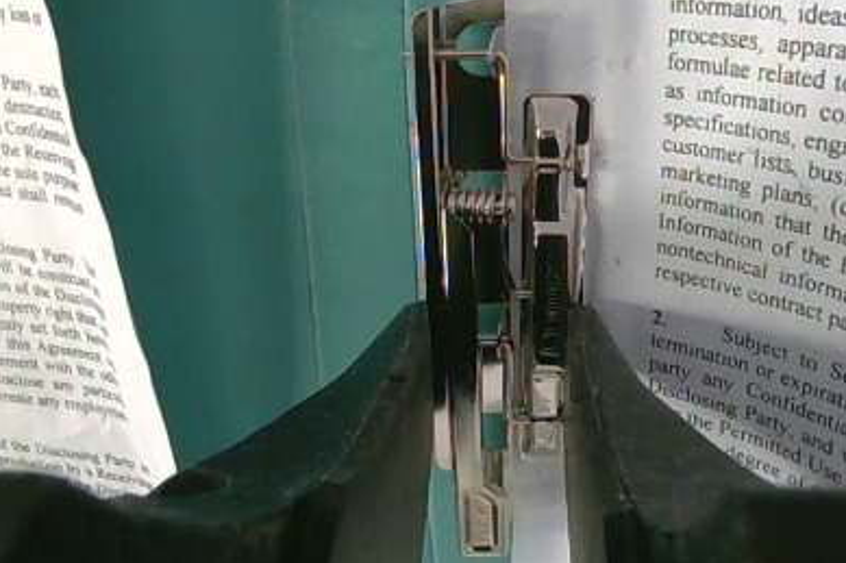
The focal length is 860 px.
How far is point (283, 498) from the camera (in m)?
0.07
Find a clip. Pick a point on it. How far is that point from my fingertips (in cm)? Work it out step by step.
Where the fingertips would meet: at (502, 328), depth ≈ 14.9 cm
Clip: at (503, 205), depth ≈ 13.7 cm
Ahead = object depth − fingertip depth = 13.7 − 14.9 = -1.2 cm
Right of the fingertips ≈ 0.1 cm
Down from the fingertips ≈ -2.1 cm
Straight-line distance = √(ahead² + right² + down²) = √((-1.2)² + 0.1² + (-2.1)²) = 2.4 cm
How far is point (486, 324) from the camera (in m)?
0.14
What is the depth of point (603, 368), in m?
0.11
